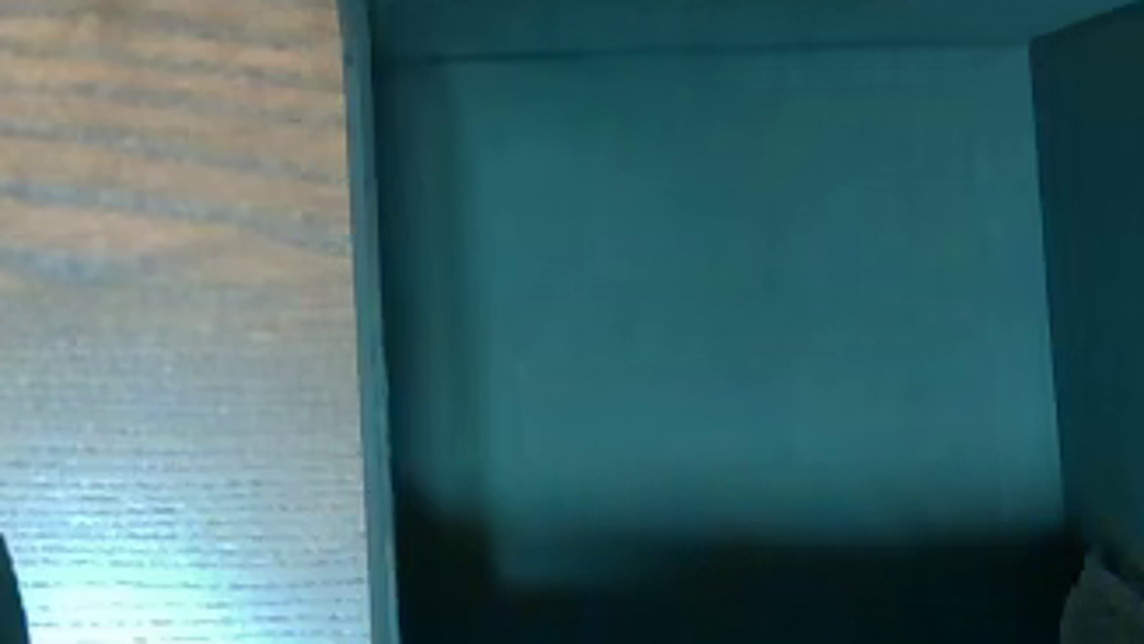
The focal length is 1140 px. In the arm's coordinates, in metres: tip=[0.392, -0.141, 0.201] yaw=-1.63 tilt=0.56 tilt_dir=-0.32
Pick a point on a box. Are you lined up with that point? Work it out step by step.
Box: pixel (799, 295)
Spot straight below the gripper: (399, 385)
Gap right in the image ≈ 0.111 m
Gap up in the image ≈ 0.025 m
Image right, in the arm's axes = (cos(yaw), sin(yaw)) = (cos(-1.63), sin(-1.63)) = (-0.059, -0.998)
Image up, in the arm's axes = (-sin(yaw), cos(yaw)) = (0.998, -0.059)
Move = gap right * image right + gap up * image up = 0.111 * (-0.059, -0.998) + 0.025 * (0.998, -0.059) = (0.018, -0.112) m
New position = tip + move = (0.392, -0.141) + (0.018, -0.112) = (0.410, -0.253) m
Length of the move = sqrt(0.018^2 + (-0.112)^2) = 0.113 m
Lined up (within 0.02 m)? 0.113 >= 0.02, so no
